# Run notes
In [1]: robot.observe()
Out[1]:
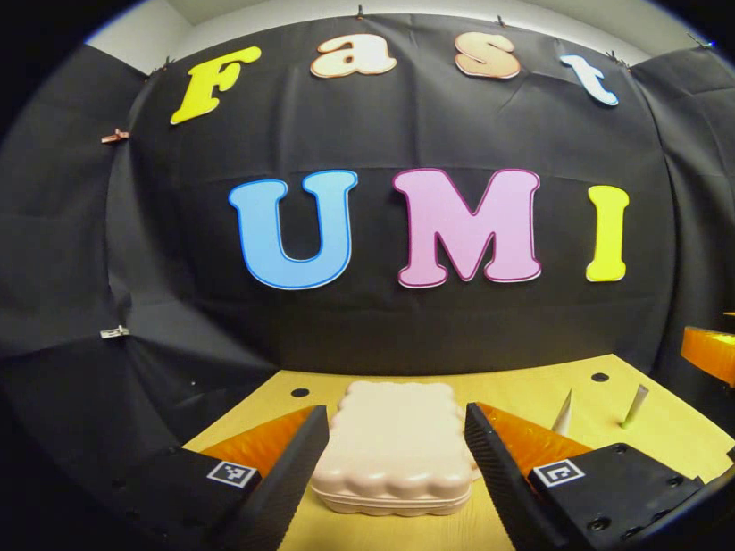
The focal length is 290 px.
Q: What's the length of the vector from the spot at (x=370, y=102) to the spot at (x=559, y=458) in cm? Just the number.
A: 78.0
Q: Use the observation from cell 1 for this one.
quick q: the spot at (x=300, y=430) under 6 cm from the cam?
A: no
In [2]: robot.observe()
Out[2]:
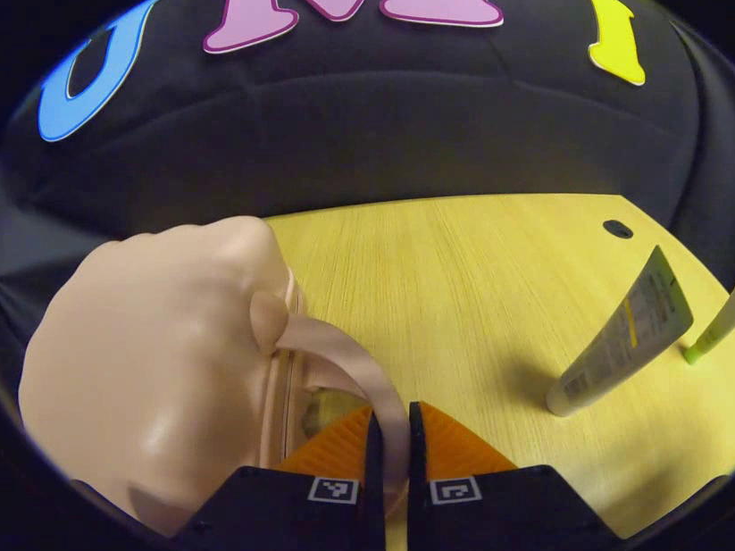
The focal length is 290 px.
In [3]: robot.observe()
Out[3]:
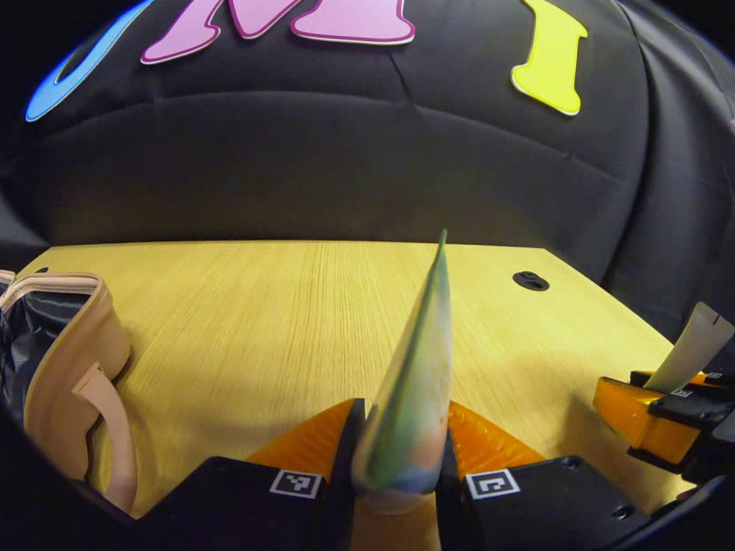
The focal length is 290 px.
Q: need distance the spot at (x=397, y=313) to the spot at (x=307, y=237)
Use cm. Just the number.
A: 20.6
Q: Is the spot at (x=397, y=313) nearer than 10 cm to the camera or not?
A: no
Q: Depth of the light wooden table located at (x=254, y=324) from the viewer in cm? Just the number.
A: 24.6
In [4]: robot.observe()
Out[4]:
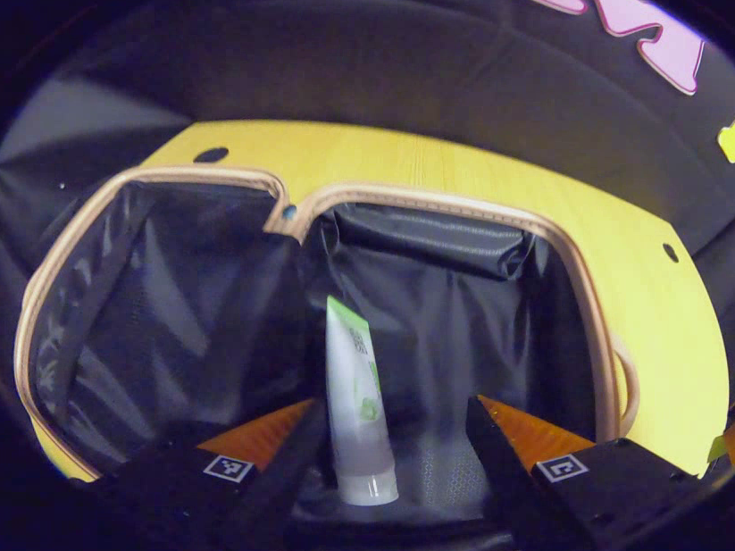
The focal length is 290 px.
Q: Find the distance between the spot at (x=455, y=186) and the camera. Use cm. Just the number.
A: 35.5
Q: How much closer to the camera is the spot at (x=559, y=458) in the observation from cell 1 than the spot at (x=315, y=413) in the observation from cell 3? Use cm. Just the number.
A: 10.3
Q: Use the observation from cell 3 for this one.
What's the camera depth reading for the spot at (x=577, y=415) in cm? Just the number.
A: 15.3
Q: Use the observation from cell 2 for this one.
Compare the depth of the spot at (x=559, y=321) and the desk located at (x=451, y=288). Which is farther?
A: desk located at (x=451, y=288)
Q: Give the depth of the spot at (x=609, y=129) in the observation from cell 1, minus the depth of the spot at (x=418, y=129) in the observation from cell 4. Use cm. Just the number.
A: 9.9
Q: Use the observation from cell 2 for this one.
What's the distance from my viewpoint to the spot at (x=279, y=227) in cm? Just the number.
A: 41.6
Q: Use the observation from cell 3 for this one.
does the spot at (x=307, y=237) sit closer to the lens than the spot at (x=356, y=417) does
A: no
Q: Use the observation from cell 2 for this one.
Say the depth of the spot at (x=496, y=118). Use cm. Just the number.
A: 31.3
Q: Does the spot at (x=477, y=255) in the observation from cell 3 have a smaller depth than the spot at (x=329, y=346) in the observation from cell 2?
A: no
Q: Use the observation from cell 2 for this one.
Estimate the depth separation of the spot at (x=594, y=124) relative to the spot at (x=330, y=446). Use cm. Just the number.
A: 18.4
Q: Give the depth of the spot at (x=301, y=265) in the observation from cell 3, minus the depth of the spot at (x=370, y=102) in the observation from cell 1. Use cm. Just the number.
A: -23.5
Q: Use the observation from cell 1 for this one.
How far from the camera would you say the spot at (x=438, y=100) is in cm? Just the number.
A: 57.0
